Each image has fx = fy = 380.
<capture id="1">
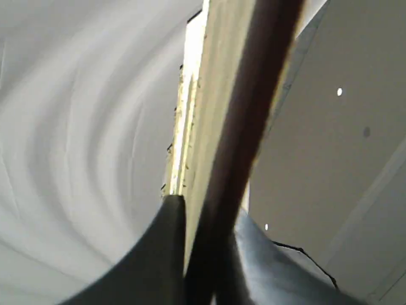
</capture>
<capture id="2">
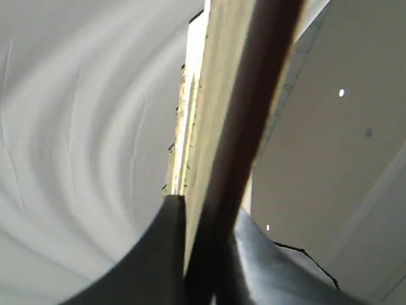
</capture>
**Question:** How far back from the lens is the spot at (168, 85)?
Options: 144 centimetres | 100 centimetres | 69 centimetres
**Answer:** 144 centimetres

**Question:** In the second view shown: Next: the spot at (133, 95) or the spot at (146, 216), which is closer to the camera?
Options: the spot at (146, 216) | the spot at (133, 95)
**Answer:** the spot at (133, 95)

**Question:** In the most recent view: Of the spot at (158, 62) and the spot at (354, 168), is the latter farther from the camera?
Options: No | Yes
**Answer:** Yes

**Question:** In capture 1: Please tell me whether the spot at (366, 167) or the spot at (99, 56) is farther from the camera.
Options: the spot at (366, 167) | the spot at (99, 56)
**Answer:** the spot at (366, 167)

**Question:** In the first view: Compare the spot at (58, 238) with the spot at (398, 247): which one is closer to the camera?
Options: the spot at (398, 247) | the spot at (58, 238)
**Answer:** the spot at (58, 238)

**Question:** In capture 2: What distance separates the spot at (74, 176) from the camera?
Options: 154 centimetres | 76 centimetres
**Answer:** 154 centimetres

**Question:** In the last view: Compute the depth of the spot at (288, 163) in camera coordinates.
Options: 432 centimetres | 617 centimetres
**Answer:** 432 centimetres

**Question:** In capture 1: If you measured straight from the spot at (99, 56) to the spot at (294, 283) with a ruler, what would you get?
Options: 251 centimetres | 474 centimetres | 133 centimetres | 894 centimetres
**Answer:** 133 centimetres

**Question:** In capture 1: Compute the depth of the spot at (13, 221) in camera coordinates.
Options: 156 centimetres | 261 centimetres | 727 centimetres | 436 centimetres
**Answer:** 156 centimetres

